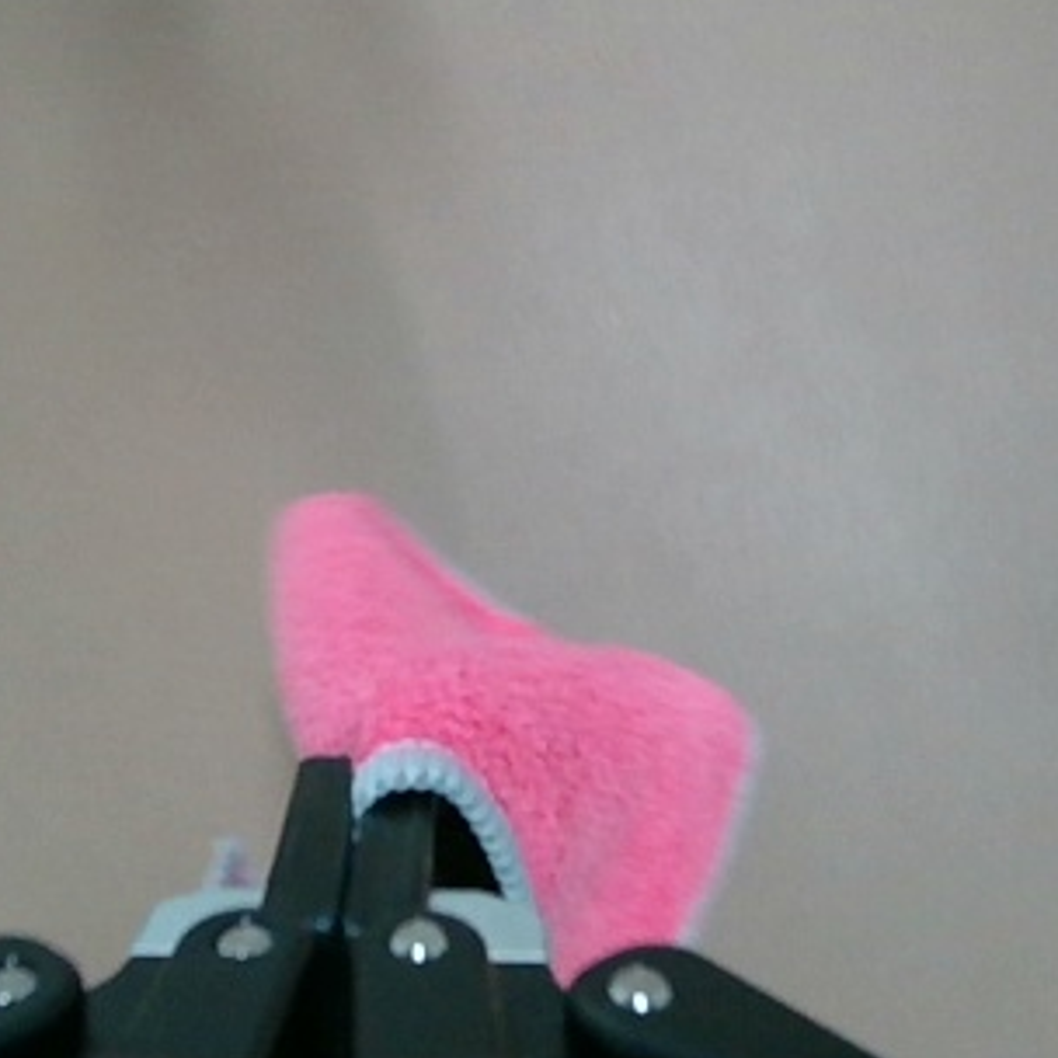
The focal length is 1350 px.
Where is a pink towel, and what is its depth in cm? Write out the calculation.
Pixel: (596, 763)
Opposite edges: (275, 637), (720, 876)
Size in pixels = √((720 − 275)² + (876 − 637)²) = 505 px
Real size ≈ 7.3 cm
Distance = focal length × real size ÷ size in pixels = 1350 × 7.3 ÷ 505 = 19.5 cm
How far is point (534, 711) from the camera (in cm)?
17.5
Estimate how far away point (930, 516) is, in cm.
51.4
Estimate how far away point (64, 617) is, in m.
0.543
